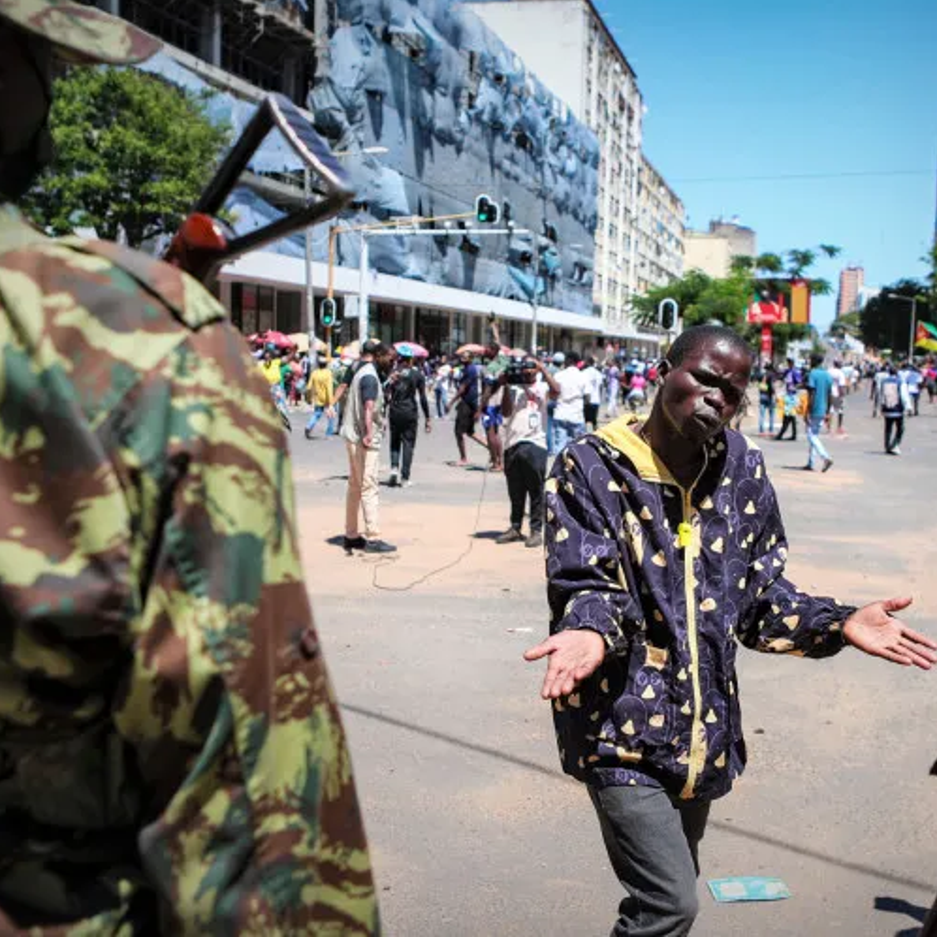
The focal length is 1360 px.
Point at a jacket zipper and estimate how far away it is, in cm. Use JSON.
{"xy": [693, 644], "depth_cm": 201.0}
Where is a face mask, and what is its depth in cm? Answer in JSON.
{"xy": [29, 153], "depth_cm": 125.9}
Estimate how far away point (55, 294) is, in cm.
110.5
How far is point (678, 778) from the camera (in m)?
1.952
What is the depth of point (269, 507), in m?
1.148
